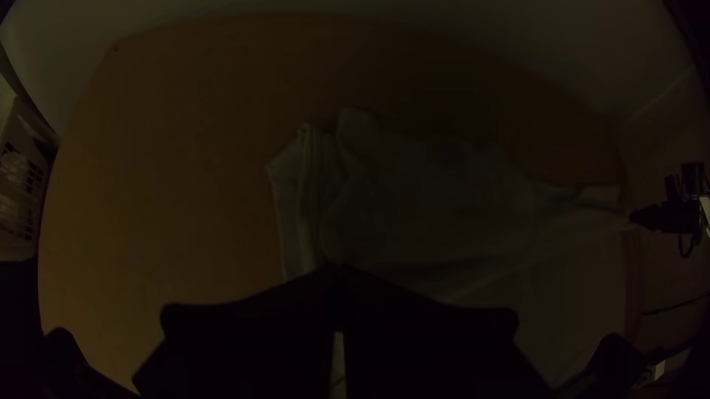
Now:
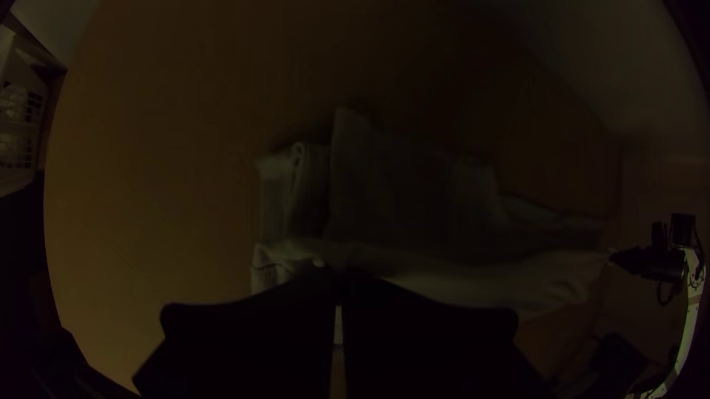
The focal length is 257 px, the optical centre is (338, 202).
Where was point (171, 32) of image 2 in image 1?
[170, 83]
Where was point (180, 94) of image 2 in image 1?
[183, 132]
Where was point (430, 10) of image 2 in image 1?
[399, 38]
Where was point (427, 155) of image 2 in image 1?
[437, 139]
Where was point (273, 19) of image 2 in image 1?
[263, 62]
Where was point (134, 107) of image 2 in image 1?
[136, 148]
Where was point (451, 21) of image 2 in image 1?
[419, 43]
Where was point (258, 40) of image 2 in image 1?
[253, 79]
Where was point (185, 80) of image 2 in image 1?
[187, 119]
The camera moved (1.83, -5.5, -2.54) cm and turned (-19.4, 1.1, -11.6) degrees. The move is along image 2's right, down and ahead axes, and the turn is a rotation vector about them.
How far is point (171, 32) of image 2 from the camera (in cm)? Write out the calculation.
In image 1: (170, 83)
Lens distortion: too large to triangulate
Depth ≈ 17.5 cm
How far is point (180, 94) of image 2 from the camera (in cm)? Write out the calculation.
In image 1: (183, 132)
Lens distortion: too large to triangulate
Depth ≈ 18.0 cm
